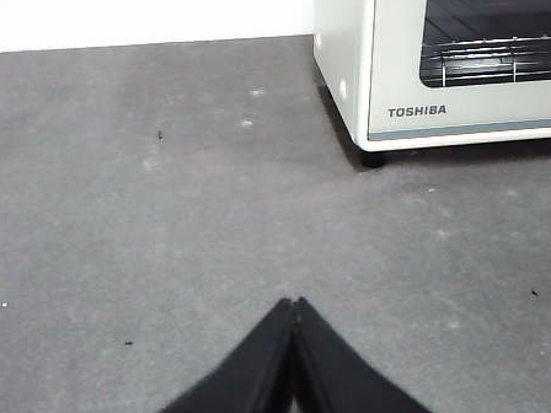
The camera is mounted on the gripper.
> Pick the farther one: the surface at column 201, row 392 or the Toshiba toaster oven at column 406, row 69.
The Toshiba toaster oven at column 406, row 69 is more distant.
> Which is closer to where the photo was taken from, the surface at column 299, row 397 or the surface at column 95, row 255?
That's the surface at column 299, row 397.
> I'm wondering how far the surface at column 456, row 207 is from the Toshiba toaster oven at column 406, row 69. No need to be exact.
roughly 0.10 m
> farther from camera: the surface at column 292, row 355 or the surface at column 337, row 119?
The surface at column 337, row 119 is the more distant one.
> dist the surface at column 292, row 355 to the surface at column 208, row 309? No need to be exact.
It's about 0.20 m.
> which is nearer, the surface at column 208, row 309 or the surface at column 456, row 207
The surface at column 208, row 309 is nearer.
